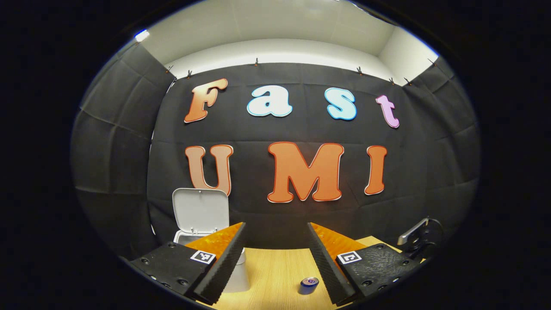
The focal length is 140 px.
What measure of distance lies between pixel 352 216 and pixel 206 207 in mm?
754

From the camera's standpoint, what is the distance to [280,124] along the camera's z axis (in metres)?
0.703

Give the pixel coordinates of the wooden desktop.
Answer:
(275,271)

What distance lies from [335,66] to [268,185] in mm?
1050

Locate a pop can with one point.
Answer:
(309, 285)

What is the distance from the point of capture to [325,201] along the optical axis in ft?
2.138

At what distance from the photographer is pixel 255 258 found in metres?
0.576

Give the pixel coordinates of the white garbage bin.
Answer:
(234, 275)

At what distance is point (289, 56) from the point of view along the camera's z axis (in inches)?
31.35

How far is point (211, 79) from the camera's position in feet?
2.562

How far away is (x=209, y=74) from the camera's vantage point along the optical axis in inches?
31.07

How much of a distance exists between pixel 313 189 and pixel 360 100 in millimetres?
683

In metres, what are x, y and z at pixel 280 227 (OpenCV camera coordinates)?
(0.033, 0.431, 0.662)

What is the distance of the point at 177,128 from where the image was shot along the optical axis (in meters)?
0.749

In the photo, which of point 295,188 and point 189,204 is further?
point 295,188

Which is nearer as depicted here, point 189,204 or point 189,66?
point 189,204

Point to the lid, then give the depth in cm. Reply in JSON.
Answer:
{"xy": [200, 211], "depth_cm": 42.7}

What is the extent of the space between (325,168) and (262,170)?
0.311 metres

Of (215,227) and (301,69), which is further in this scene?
(301,69)

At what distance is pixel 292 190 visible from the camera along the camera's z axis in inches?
26.03

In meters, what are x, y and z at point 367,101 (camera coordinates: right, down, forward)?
(0.603, -0.409, 0.677)
